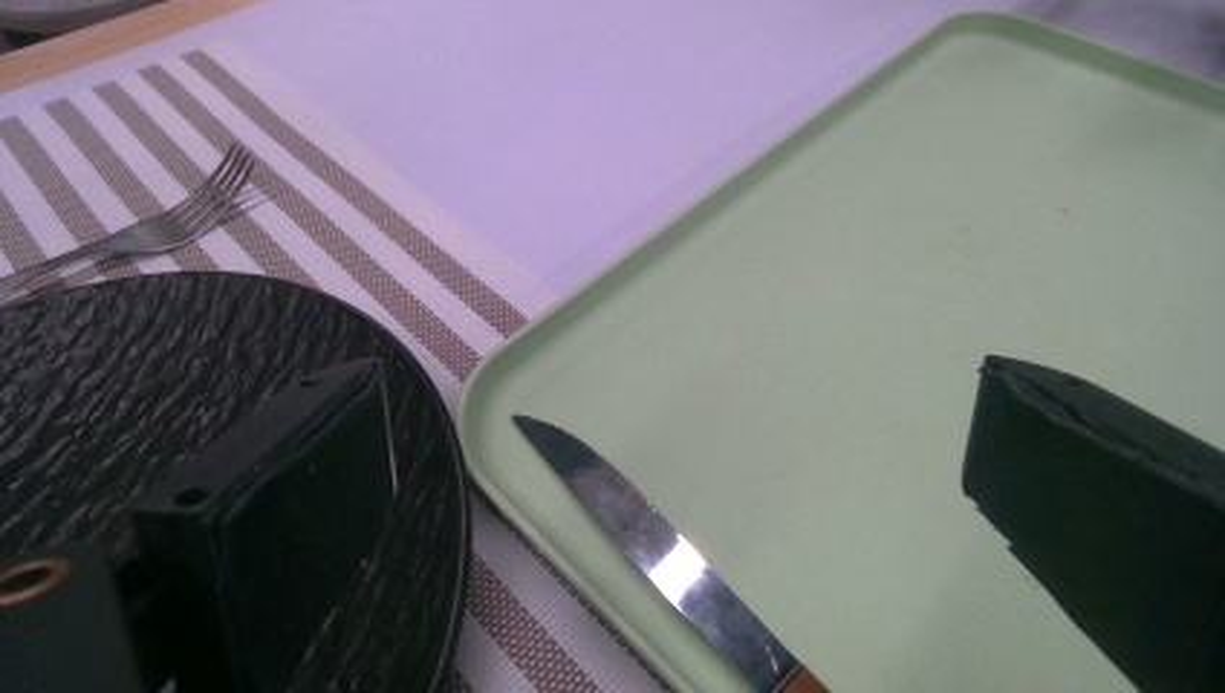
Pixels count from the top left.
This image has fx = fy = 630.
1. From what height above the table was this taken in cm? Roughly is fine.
18
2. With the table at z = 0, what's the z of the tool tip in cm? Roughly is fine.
8
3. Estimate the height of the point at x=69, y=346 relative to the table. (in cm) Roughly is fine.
2
